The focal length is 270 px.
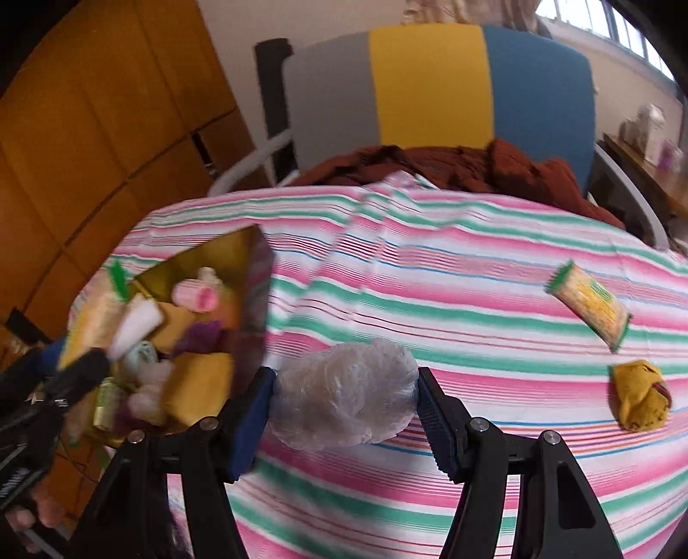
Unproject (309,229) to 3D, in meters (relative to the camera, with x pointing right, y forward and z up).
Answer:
(-0.046, 0.363, 0.100)

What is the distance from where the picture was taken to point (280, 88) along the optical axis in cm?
83.7

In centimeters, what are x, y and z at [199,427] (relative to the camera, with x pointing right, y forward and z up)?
(-4.7, 7.0, -4.2)

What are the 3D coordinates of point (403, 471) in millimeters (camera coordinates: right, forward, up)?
(44, 160, -124)

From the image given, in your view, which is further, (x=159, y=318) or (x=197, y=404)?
(x=159, y=318)

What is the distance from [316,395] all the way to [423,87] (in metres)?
0.896

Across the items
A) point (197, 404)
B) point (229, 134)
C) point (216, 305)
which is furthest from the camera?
point (229, 134)

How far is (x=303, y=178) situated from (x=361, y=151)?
7.54 inches

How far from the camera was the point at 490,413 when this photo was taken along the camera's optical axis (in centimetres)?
17.1

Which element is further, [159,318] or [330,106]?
[330,106]

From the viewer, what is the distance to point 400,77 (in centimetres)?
59.9

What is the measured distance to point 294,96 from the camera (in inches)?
31.05

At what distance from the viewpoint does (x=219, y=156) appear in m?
1.126

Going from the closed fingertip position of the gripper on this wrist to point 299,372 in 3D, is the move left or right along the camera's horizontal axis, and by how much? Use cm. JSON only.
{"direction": "left", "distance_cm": 1.9}

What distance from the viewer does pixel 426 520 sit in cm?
13.1

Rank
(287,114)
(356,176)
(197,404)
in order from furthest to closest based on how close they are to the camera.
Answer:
(287,114) → (356,176) → (197,404)

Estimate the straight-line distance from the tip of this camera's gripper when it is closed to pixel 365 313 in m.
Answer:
0.126

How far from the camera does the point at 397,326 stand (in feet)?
0.784

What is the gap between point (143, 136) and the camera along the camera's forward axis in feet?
2.339

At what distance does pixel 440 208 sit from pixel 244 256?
27.9 cm

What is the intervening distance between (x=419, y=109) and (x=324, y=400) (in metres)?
0.888

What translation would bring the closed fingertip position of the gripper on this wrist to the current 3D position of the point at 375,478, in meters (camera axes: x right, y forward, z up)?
(0.023, 0.031, -0.093)

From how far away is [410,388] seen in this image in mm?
102

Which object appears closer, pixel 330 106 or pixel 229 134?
pixel 330 106

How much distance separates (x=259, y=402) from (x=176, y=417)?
0.155 meters

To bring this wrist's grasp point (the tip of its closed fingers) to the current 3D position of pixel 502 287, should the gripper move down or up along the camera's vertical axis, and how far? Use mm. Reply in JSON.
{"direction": "up", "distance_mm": 50}

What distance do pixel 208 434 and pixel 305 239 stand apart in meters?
0.312
